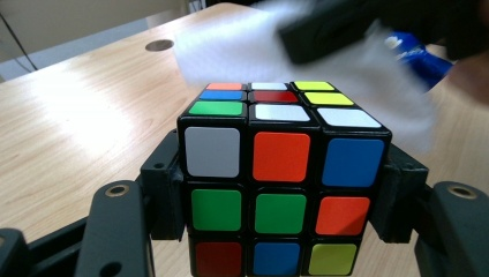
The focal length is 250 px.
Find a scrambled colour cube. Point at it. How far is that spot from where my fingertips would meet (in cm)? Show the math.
Where the fingertips would meet: at (266, 142), depth: about 11.2 cm
Scrambled colour cube: at (279, 173), depth: about 7.1 cm
Forward = object depth - fingertip depth = 7.1 - 11.2 = -4.1 cm
Right of the fingertips: about 0.0 cm
Down from the fingertips: about 0.8 cm
Straight-line distance = sqrt(forward^2 + right^2 + down^2) = sqrt((-4.1)^2 + 0.0^2 + 0.8^2) = 4.2 cm
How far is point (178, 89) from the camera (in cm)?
32.1
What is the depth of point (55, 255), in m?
0.062
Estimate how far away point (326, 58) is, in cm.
12.6
